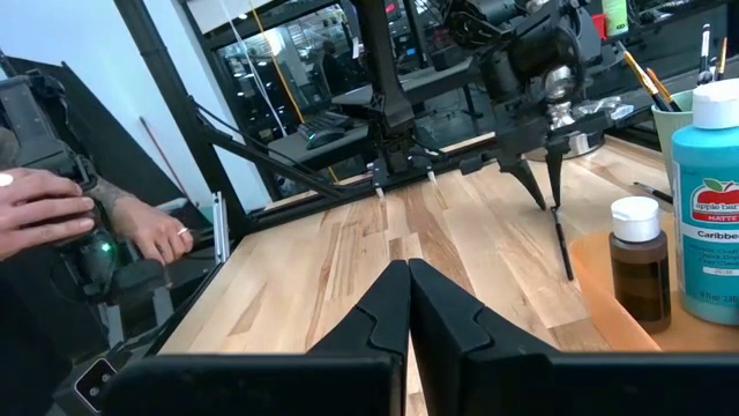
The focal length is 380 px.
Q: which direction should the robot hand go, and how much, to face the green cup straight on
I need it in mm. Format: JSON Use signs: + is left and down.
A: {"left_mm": -274, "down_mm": -7}
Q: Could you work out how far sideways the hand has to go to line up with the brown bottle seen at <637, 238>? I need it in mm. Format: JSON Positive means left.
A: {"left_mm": -162}
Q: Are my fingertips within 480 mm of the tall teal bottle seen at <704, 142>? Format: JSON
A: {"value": true}
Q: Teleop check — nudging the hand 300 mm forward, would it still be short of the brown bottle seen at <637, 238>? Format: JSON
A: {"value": false}
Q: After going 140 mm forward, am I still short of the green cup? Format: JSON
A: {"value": true}
